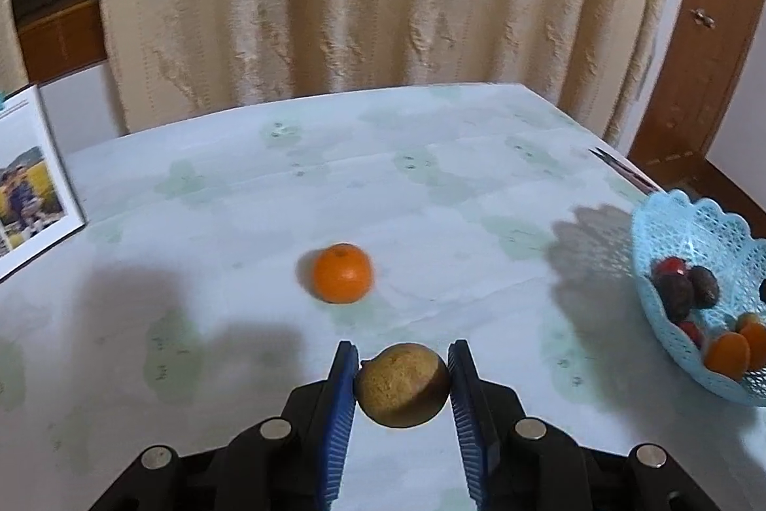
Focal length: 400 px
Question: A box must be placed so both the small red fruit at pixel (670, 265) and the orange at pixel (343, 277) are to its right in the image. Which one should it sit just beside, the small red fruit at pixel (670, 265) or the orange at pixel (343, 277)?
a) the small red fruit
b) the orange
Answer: b

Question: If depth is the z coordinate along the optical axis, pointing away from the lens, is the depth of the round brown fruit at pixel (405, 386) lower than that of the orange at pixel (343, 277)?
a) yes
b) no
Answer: a

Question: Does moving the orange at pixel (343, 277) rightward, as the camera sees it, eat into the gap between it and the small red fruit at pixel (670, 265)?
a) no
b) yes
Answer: b

